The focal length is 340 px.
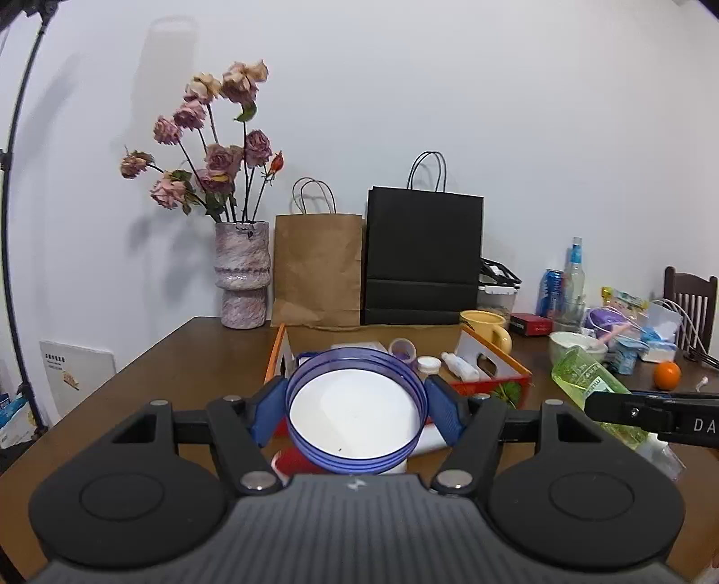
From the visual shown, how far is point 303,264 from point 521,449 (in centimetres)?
58.5

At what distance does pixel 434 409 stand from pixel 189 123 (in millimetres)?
628

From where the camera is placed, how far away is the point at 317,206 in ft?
2.558

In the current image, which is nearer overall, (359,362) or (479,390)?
(359,362)

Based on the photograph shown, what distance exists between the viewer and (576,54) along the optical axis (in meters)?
0.675

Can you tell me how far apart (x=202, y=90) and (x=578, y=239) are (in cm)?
98.8

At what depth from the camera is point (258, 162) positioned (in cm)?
58.7

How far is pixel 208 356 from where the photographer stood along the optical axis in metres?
0.569

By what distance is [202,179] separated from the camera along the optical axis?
56.6 centimetres

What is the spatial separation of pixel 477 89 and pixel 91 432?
41.46 inches

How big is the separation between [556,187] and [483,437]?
94.1 cm

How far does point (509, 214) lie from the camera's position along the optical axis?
31.37 inches

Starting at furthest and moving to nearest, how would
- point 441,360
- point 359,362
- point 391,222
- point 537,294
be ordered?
1. point 537,294
2. point 391,222
3. point 441,360
4. point 359,362

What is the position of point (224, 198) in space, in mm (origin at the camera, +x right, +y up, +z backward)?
(-283, 215, -649)

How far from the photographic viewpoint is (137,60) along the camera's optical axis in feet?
2.138

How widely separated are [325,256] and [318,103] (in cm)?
38.8

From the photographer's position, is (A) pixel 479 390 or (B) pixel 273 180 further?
(B) pixel 273 180

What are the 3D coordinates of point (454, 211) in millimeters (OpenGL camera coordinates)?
(209, 190, -689)

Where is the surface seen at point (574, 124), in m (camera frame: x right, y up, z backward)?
(0.636, 0.514, -0.734)

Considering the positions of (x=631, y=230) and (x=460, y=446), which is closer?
(x=460, y=446)

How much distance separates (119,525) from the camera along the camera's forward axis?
3.7cm

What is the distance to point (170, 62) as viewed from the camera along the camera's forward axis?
2.187 ft

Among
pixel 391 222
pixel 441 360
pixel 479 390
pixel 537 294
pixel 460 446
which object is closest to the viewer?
pixel 460 446
